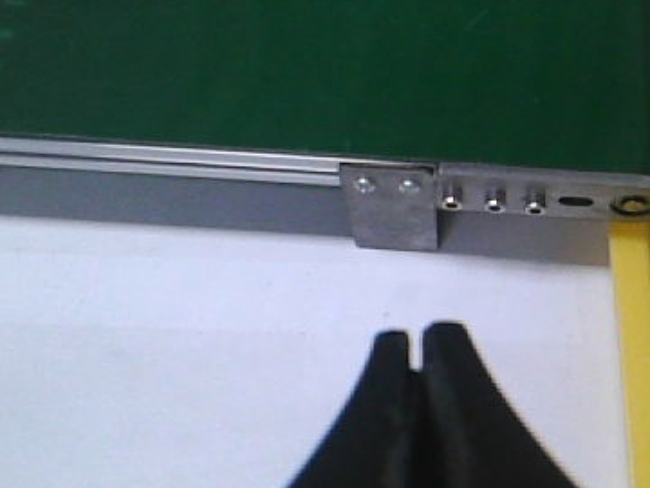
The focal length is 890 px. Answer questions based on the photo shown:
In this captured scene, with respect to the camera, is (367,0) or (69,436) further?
(69,436)

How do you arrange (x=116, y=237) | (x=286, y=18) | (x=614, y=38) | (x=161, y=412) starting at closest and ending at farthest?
(x=614, y=38), (x=286, y=18), (x=161, y=412), (x=116, y=237)

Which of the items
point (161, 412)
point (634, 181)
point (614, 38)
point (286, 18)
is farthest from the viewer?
point (161, 412)

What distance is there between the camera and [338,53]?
32.4 cm

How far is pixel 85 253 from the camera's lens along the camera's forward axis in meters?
0.383

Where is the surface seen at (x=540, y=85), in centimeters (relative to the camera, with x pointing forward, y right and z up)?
(30.8, 7.7, 5.6)

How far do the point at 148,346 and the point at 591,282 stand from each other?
0.177 metres

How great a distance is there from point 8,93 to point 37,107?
13mm

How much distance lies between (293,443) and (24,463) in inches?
3.90

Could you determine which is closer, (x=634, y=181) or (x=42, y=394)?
(x=634, y=181)

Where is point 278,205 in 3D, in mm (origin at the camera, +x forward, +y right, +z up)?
(381, -19, 17)

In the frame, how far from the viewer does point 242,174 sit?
320mm

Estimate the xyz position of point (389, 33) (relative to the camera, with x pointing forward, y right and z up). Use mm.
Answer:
(324, 23, 78)

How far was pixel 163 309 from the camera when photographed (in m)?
0.369

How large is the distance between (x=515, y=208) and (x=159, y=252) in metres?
0.154

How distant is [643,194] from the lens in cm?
29.1

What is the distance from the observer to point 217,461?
0.344 metres

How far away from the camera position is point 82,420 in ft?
1.169

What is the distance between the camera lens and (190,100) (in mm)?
322

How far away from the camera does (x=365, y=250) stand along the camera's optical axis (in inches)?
14.51

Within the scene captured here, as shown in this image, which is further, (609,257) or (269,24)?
(609,257)

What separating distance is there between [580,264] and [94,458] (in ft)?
0.654
